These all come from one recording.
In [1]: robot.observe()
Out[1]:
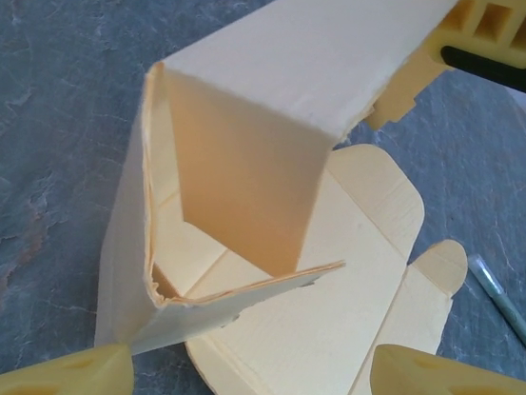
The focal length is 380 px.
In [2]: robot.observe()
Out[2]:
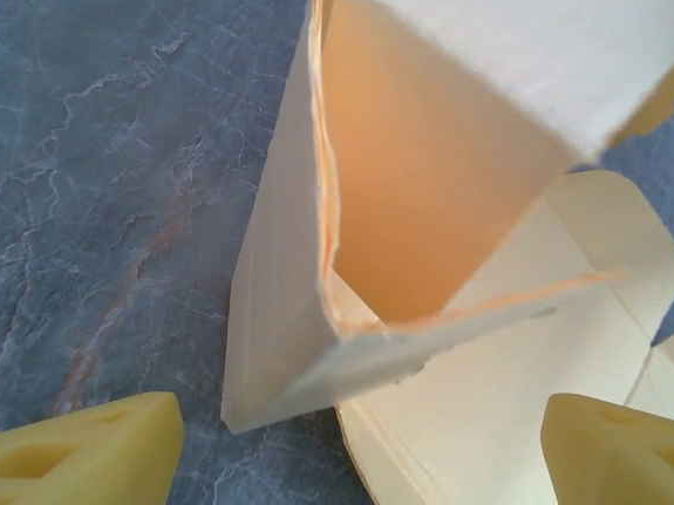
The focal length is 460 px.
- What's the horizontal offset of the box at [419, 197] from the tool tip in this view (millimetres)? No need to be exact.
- Right by 9 millimetres
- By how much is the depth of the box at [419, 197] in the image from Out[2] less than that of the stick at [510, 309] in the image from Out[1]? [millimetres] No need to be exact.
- 245 millimetres
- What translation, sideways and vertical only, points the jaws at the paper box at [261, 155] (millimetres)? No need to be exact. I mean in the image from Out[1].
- Right by 2 millimetres / up by 52 millimetres
